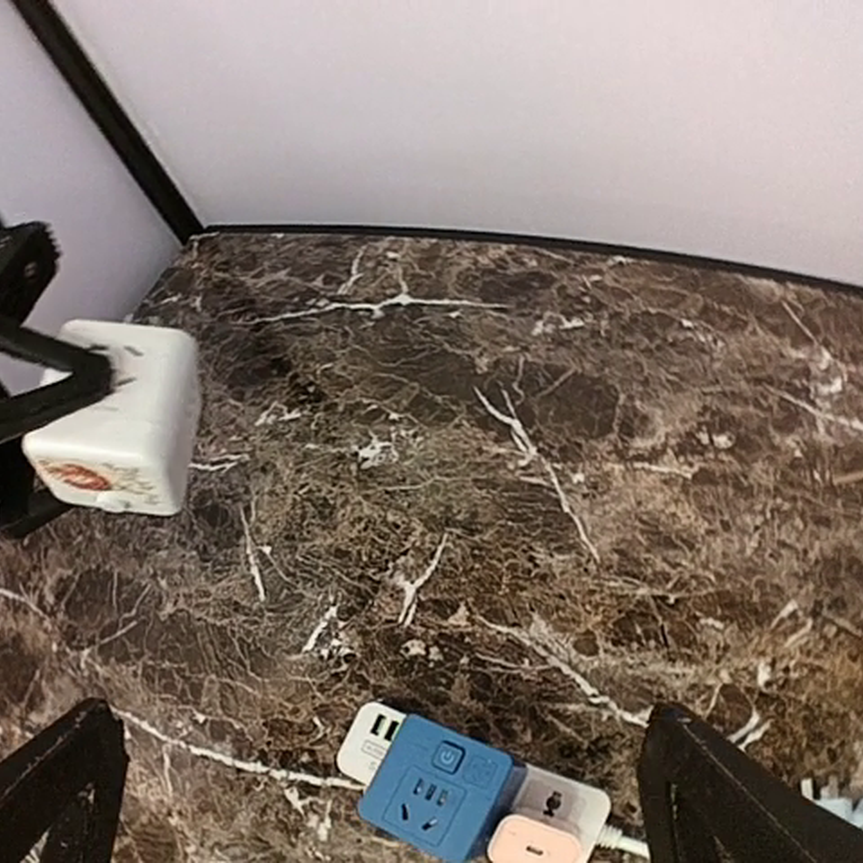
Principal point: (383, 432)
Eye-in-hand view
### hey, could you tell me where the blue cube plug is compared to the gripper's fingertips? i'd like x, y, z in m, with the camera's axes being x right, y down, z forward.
[0.027, 0.114, 0.158]

